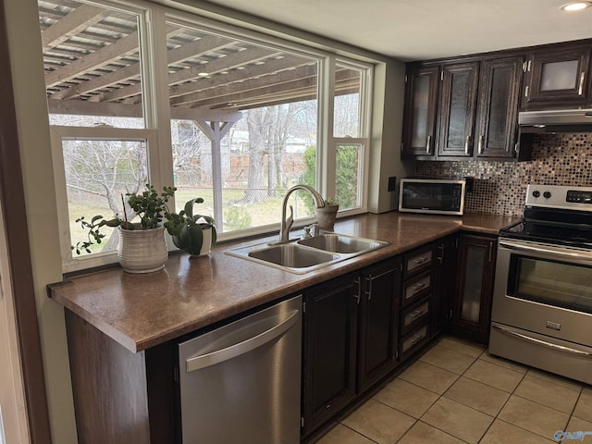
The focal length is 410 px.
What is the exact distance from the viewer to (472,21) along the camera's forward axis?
2.35 metres

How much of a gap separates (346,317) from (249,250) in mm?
649

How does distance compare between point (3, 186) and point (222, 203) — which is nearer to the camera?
point (3, 186)

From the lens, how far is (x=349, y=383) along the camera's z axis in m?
2.19

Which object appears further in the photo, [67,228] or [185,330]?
[67,228]

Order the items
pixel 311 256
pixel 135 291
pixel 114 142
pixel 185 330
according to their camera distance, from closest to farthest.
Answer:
pixel 185 330, pixel 135 291, pixel 114 142, pixel 311 256

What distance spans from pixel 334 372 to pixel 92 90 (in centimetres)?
177

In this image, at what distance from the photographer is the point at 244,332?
5.09 feet

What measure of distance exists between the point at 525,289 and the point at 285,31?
224 centimetres

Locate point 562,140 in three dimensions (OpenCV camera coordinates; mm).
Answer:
(2000, -613, 3082)

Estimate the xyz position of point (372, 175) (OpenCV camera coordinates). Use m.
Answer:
(0.65, -0.40, 3.50)

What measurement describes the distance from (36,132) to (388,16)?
1834 mm

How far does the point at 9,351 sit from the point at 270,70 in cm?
205

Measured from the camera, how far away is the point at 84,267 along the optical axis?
6.04 feet

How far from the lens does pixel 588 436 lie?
2.08 metres

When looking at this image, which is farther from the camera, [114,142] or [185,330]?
[114,142]

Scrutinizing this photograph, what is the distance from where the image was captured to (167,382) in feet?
4.54

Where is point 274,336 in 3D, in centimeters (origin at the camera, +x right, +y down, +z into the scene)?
(-9, 46, 165)

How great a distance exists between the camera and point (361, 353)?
2240 millimetres

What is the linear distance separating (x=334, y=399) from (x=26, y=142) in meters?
1.80

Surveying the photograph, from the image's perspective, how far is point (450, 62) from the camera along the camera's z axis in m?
3.26

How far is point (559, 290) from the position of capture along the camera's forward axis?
2.58m

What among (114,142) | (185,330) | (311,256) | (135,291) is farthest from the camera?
(311,256)
